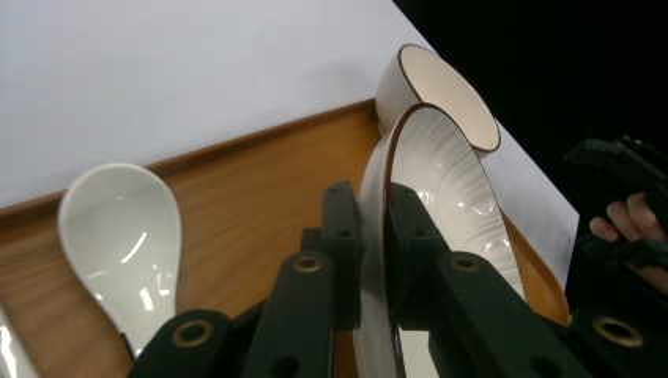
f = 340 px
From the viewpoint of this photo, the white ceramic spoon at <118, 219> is 6 in away.
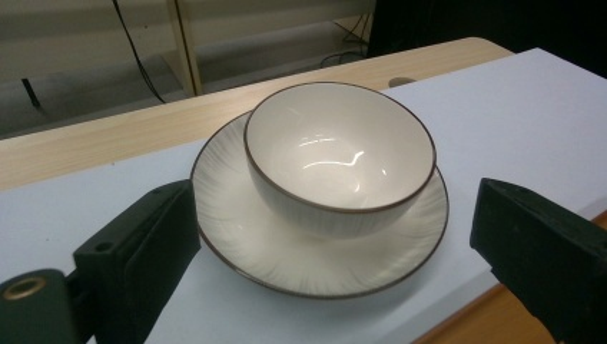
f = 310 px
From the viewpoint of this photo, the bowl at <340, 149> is 9 in away.
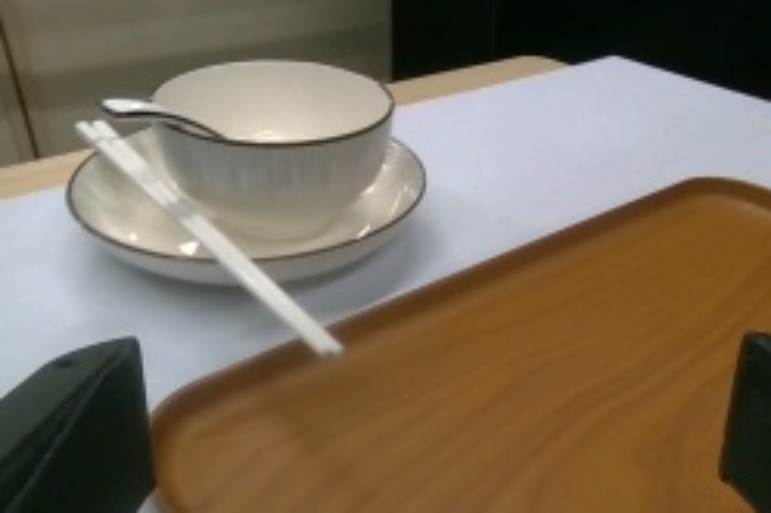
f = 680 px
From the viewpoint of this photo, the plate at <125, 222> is 14 in away.
